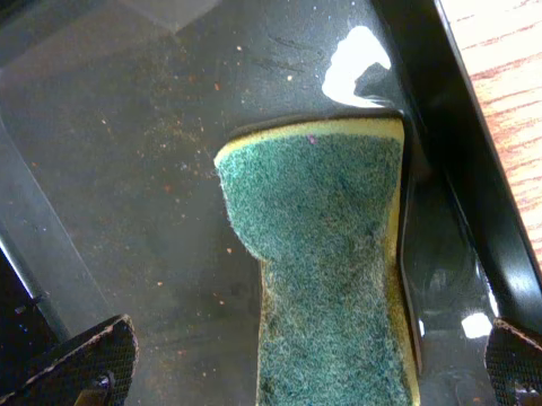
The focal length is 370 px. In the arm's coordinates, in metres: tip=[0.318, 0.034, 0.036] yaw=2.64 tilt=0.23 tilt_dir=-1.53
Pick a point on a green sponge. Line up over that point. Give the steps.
Green sponge: at (330, 259)
Going straight down, the gripper lands at: (315, 306)
Error right in the picture ≈ 0.004 m
Error up in the picture ≈ 0.015 m
Picture right, in the arm's axes = (cos(yaw), sin(yaw)) = (cos(2.64), sin(2.64)) = (-0.877, 0.481)
Picture up, in the arm's axes = (-sin(yaw), cos(yaw)) = (-0.481, -0.877)
Move = error right * picture right + error up * picture up = 0.004 * (-0.877, 0.481) + 0.015 * (-0.481, -0.877) = (-0.011, -0.011) m
New position = tip + move = (0.318, 0.034) + (-0.011, -0.011) = (0.307, 0.023) m
Distance to move = sqrt((-0.011)^2 + (-0.011)^2) = 0.016 m
Lined up already (within 0.02 m)? 0.016 < 0.02, so yes
